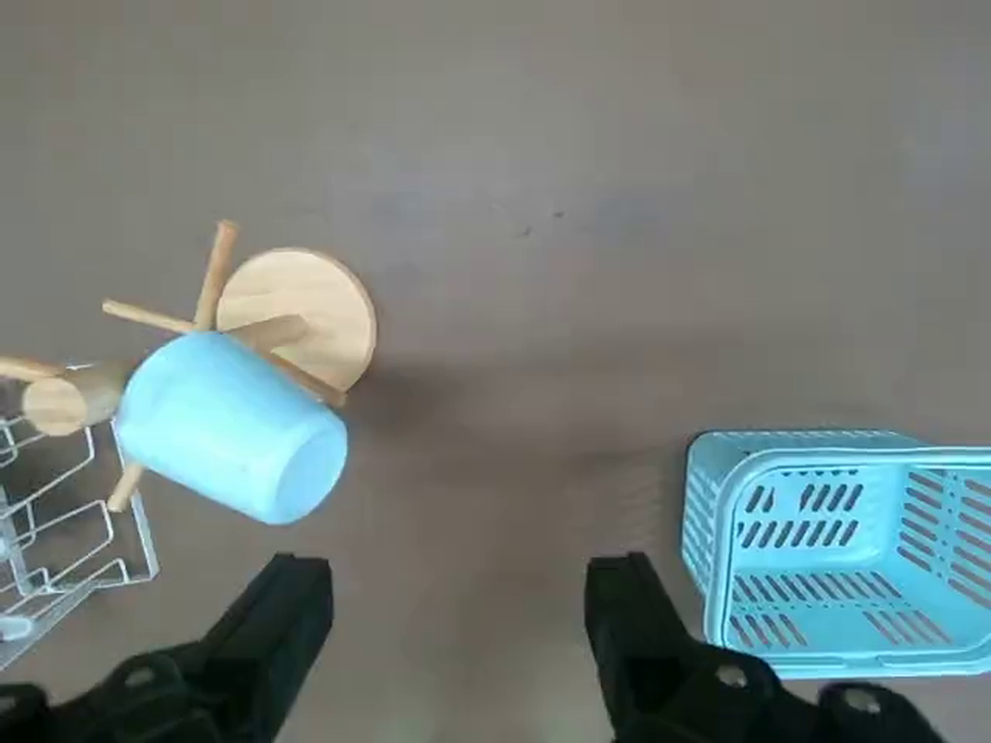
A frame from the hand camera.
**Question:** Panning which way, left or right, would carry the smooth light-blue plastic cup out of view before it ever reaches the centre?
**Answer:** right

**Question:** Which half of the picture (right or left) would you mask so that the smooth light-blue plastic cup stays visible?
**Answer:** right

